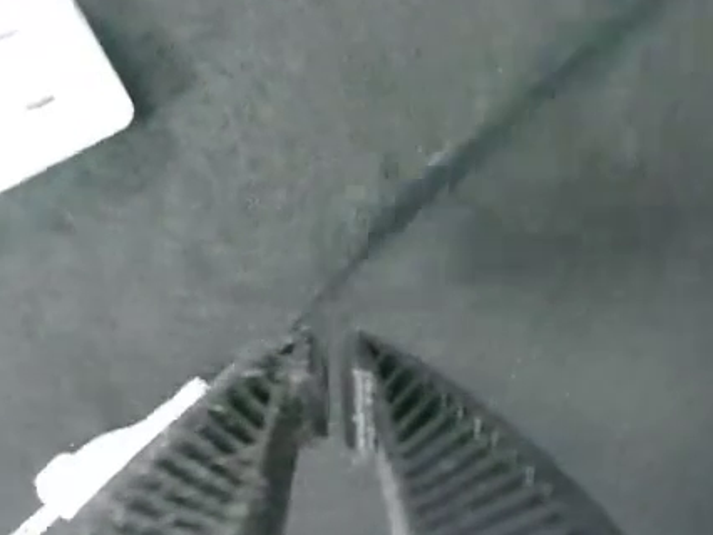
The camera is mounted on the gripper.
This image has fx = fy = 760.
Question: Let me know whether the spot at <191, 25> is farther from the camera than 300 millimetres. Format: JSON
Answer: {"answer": false}

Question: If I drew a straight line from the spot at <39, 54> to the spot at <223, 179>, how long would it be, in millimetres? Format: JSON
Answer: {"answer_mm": 40}

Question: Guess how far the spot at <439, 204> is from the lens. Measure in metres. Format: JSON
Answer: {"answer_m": 0.151}

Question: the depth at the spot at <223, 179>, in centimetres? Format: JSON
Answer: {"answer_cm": 15.0}

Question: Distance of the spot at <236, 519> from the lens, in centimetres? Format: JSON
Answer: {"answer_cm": 8.8}

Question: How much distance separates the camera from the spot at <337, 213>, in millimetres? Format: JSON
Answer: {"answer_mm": 152}

